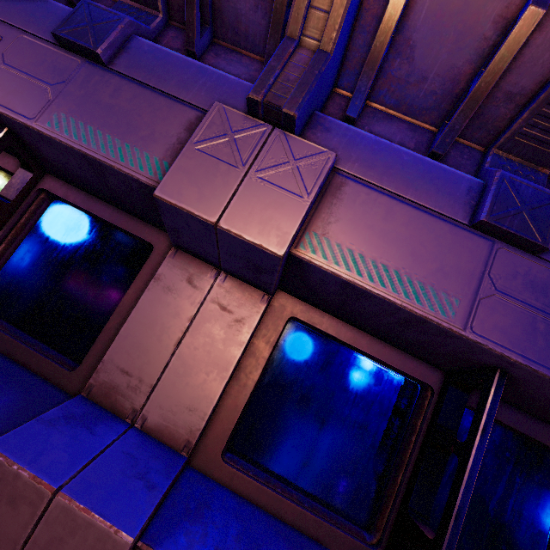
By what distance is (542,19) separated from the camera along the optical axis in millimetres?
1473

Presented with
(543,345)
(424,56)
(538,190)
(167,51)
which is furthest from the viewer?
(167,51)

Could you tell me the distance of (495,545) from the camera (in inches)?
76.7

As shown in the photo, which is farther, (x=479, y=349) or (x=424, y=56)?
(x=424, y=56)

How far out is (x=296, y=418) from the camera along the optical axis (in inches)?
84.0

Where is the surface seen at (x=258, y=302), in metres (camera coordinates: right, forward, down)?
(-0.12, 2.04, 0.20)

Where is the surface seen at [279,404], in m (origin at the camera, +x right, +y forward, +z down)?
(0.04, 2.16, 1.01)

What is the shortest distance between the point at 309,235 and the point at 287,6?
58.5 inches

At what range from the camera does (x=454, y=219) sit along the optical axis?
5.69ft

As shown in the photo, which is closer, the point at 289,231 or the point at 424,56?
the point at 289,231

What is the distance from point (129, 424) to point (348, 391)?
1595mm

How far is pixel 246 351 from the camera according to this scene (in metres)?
2.08

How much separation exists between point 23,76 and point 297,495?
11.8 ft

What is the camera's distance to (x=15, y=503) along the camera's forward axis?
50.3 inches

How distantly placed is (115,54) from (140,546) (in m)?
3.07

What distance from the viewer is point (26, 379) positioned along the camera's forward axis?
1.96 m

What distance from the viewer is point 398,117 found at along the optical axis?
2.10 meters

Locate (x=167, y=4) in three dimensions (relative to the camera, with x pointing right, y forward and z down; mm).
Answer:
(-870, 2219, -2181)

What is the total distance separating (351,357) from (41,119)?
287cm

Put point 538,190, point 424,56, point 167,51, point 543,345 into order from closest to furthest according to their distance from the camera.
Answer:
1. point 543,345
2. point 538,190
3. point 424,56
4. point 167,51

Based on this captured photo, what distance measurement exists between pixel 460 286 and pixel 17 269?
345 centimetres

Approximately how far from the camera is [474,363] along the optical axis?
5.75 feet

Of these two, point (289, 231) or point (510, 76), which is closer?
point (289, 231)
